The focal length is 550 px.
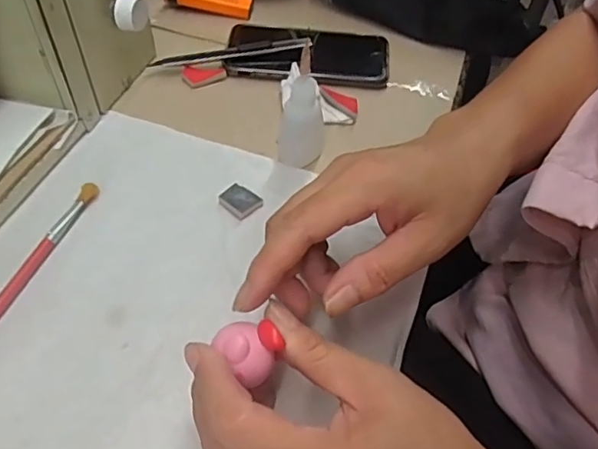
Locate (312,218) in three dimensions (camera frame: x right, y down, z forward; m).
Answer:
(0.006, -0.003, 0.245)

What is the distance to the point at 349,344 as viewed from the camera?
303 mm

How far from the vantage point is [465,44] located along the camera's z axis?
1.602ft

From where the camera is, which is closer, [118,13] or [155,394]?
[155,394]

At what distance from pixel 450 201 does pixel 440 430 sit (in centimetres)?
10.2

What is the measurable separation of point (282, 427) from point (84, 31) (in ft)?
0.99

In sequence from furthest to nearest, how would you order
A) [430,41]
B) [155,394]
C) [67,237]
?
[430,41], [67,237], [155,394]

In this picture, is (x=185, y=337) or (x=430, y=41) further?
(x=430, y=41)

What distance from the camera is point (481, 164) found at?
27.7 cm

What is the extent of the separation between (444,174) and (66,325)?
22.0 cm

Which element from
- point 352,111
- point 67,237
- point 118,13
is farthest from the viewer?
point 352,111

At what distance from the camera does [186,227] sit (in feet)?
1.18

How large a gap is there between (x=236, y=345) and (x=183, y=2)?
1.246 ft

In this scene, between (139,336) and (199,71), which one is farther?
(199,71)

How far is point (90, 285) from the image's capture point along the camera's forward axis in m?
0.33

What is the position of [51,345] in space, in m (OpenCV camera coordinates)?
(-0.136, 0.066, 0.302)

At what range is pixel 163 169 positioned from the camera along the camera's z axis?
385mm

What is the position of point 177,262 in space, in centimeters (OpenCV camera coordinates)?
(-7.5, 2.4, 34.3)

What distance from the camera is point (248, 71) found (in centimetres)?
45.2

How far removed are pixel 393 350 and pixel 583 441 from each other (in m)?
0.13

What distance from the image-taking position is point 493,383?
15.12 inches

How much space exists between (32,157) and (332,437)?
0.28 meters

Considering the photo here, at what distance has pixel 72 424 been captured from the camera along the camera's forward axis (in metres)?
0.28
